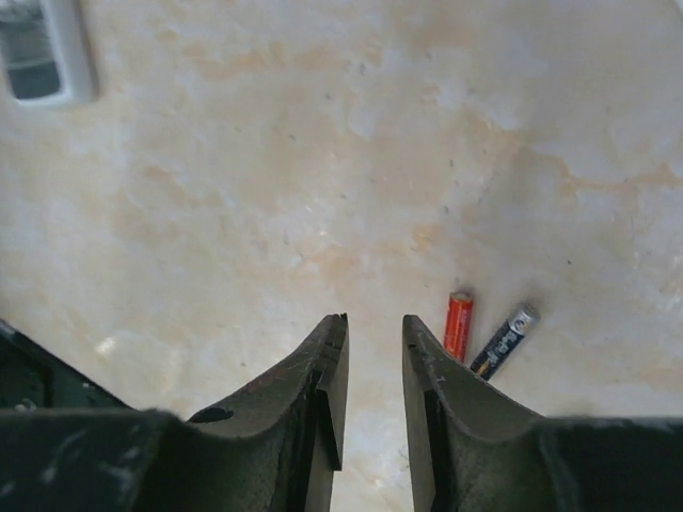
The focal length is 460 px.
[request] So how far away from us is pixel x=104, y=106 in this picture, in cm?
[reply] 26.6
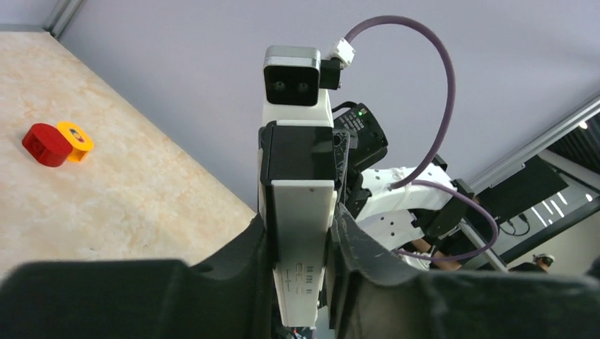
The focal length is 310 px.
[request] So how far away from us is pixel x=201, y=233 in this picture, in cm?
[reply] 62.3
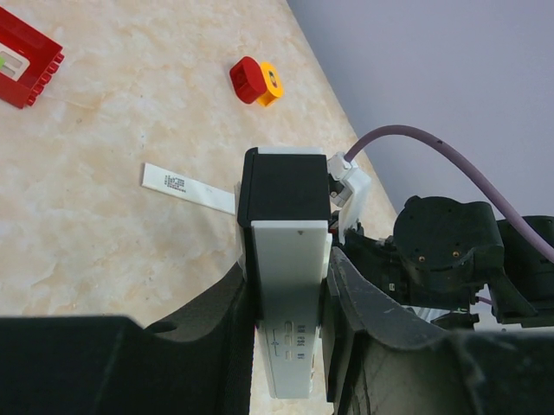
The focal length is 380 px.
[request] So how far away from us is pixel x=531, y=264 in this picture, in cm?
[reply] 27.9
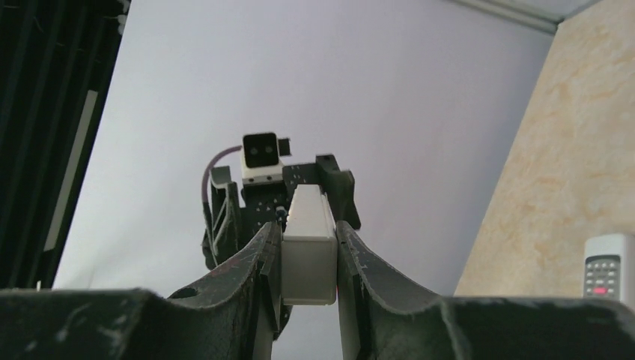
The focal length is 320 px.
[request] So how far away from us is pixel x=323, y=335 in this picture, in cm?
[reply] 80.2
